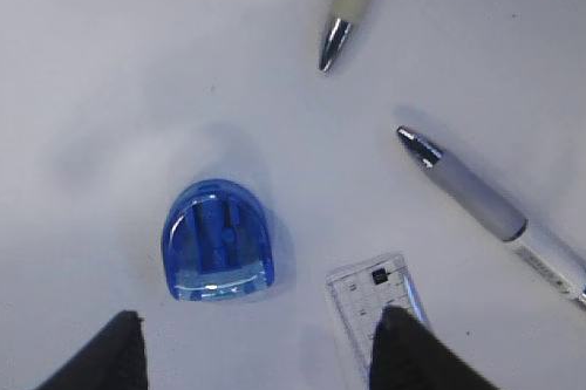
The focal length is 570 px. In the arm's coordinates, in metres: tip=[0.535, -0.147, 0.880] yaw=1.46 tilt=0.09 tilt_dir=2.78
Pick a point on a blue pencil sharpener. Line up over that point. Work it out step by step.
Blue pencil sharpener: at (216, 235)
Where the gripper would land: (247, 215)
Offset right in the image: about -0.010 m
Offset up in the image: about -0.006 m
Image right, in the arm's axes = (cos(yaw), sin(yaw)) = (cos(1.46), sin(1.46)) = (0.111, 0.994)
Image up, in the arm's axes = (-sin(yaw), cos(yaw)) = (-0.994, 0.111)
Move = offset right * image right + offset up * image up = -0.010 * (0.111, 0.994) + (-0.006) * (-0.994, 0.111) = (0.005, -0.011) m
Target = tip + move = (0.535, -0.147) + (0.005, -0.011) = (0.540, -0.158) m
Length of the move = sqrt(0.005^2 + (-0.011)^2) = 0.012 m
Lined up to begin with (within 0.02 m)? 0.012 < 0.02, so yes
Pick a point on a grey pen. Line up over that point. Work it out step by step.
Grey pen: at (580, 282)
Where the gripper would land: (247, 215)
Offset right in the image: about 0.118 m
Offset up in the image: about -0.029 m
Image right, in the arm's axes = (cos(yaw), sin(yaw)) = (cos(1.46), sin(1.46)) = (0.111, 0.994)
Image up, in the arm's axes = (-sin(yaw), cos(yaw)) = (-0.994, 0.111)
Move = offset right * image right + offset up * image up = 0.118 * (0.111, 0.994) + (-0.029) * (-0.994, 0.111) = (0.042, 0.114) m
Target = tip + move = (0.535, -0.147) + (0.042, 0.114) = (0.577, -0.033) m
Length of the move = sqrt(0.042^2 + 0.114^2) = 0.121 m
Lined up to begin with (within 0.02 m)? 0.121 >= 0.02, so no
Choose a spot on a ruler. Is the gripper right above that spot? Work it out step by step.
Ruler: at (361, 288)
Where the gripper would land: (247, 215)
Offset right in the image: about 0.042 m
Offset up in the image: about -0.035 m
Image right, in the arm's axes = (cos(yaw), sin(yaw)) = (cos(1.46), sin(1.46)) = (0.111, 0.994)
Image up, in the arm's axes = (-sin(yaw), cos(yaw)) = (-0.994, 0.111)
Move = offset right * image right + offset up * image up = 0.042 * (0.111, 0.994) + (-0.035) * (-0.994, 0.111) = (0.039, 0.038) m
Target = tip + move = (0.535, -0.147) + (0.039, 0.038) = (0.574, -0.109) m
Length of the move = sqrt(0.039^2 + 0.038^2) = 0.054 m
Lined up (within 0.02 m)? 0.054 >= 0.02, so no
